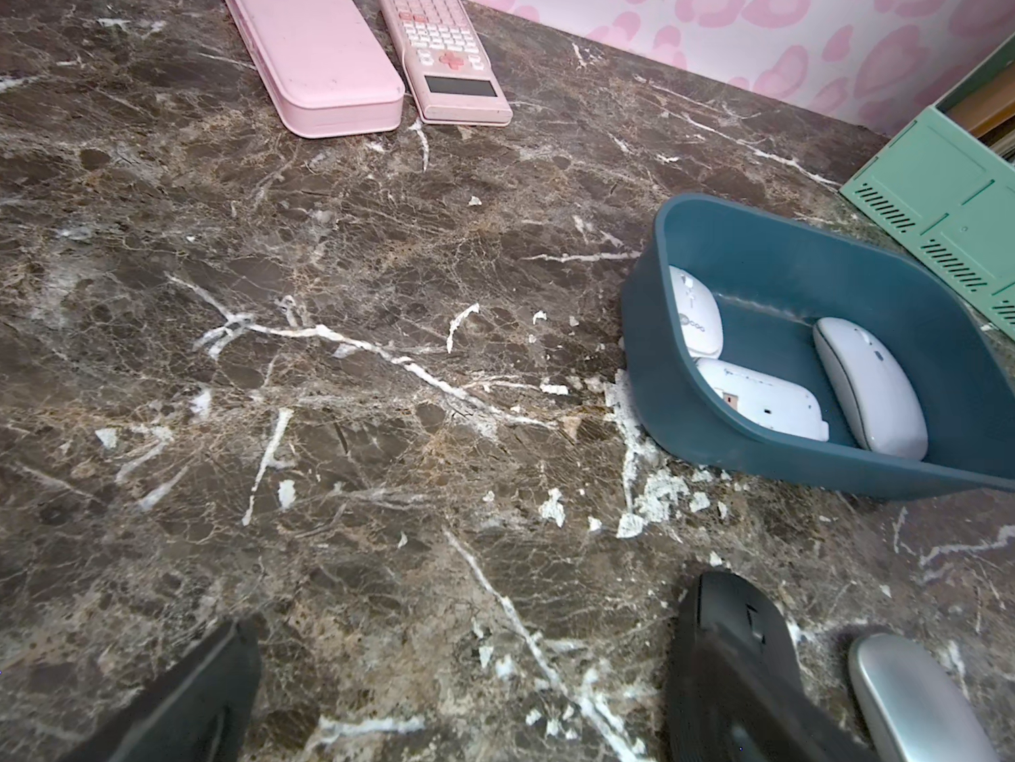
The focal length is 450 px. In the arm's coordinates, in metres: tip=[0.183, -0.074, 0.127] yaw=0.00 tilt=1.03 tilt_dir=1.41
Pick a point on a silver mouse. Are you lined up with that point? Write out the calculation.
Silver mouse: pixel (925, 731)
Going straight down, the gripper lands at: (400, 662)
Offset right in the picture ≈ 0.250 m
Offset up in the picture ≈ -0.027 m
Picture right, in the arm's axes = (cos(yaw), sin(yaw)) = (cos(0.00), sin(0.00)) = (1.000, 0.000)
Picture up, in the arm's axes = (-sin(yaw), cos(yaw)) = (0.000, 1.000)
Move = offset right × picture right + offset up × picture up = 0.250 × (1.000, 0.000) + (-0.027) × (0.000, 1.000) = (0.250, -0.027) m
Target = tip + move = (0.183, -0.074) + (0.250, -0.027) = (0.433, -0.101) m
Distance to move = √(0.250² + (-0.027)²) = 0.251 m
Lined up (within 0.02 m)? 0.251 ≥ 0.02, so no
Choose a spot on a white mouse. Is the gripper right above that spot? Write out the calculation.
White mouse: pixel (866, 375)
Going straight down, the gripper lands at: (400, 662)
Offset right in the picture ≈ 0.304 m
Offset up in the picture ≈ 0.160 m
Picture right, in the arm's axes = (cos(yaw), sin(yaw)) = (cos(0.00), sin(0.00)) = (1.000, 0.000)
Picture up, in the arm's axes = (-sin(yaw), cos(yaw)) = (0.000, 1.000)
Move = offset right × picture right + offset up × picture up = 0.304 × (1.000, 0.000) + 0.160 × (0.000, 1.000) = (0.304, 0.160) m
Target = tip + move = (0.183, -0.074) + (0.304, 0.160) = (0.487, 0.086) m
Distance to move = √(0.304² + 0.160²) = 0.344 m
Lined up (within 0.02 m)? 0.344 ≥ 0.02, so no
